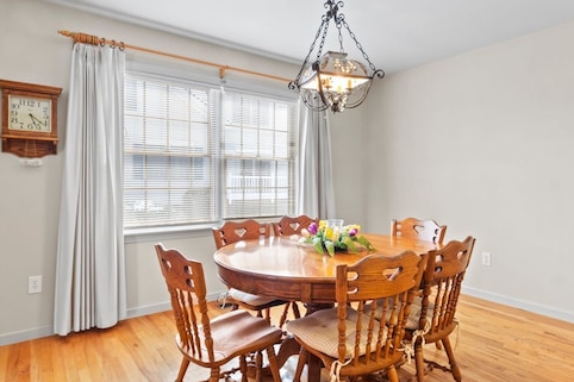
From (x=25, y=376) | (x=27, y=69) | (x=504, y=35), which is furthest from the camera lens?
(x=504, y=35)

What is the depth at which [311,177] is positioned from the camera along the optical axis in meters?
4.24

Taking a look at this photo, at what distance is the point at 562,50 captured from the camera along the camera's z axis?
308cm

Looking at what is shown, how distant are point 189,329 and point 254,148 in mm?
2554

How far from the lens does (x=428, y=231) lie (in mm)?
2748

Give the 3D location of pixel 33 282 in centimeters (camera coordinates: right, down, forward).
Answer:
(-189, 69, 282)

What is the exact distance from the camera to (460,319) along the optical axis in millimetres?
3141

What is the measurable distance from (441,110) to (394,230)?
185 cm

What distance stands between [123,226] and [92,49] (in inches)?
57.6

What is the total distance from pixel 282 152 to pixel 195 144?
3.44 ft

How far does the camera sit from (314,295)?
5.30ft

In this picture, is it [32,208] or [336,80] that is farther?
[32,208]

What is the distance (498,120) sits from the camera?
3.55 meters

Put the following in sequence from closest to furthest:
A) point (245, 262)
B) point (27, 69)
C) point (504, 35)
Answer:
point (245, 262), point (27, 69), point (504, 35)

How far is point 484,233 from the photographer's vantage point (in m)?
3.68

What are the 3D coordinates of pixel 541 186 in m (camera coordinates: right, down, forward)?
(2.34, -0.04, 3.25)

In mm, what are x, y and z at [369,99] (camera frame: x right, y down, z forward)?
(1123, -1237, 4840)

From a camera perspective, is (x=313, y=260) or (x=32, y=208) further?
(x=32, y=208)

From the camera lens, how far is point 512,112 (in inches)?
135

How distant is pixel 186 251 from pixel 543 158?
3.42 metres

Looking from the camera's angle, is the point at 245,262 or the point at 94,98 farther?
the point at 94,98

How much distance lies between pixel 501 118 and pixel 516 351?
2171mm

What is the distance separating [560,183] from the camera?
3129mm
